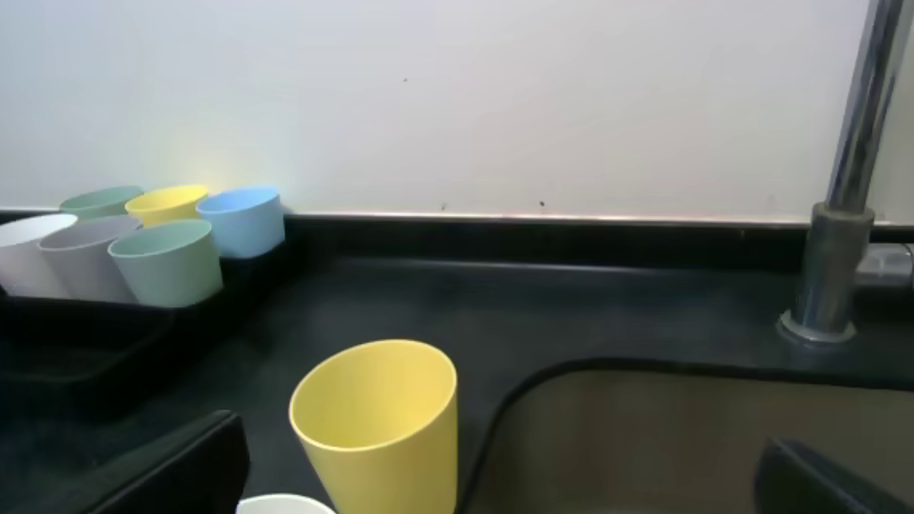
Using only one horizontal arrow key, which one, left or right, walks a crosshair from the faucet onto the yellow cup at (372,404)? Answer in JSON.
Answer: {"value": "left"}
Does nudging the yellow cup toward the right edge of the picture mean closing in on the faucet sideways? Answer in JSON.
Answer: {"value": "yes"}
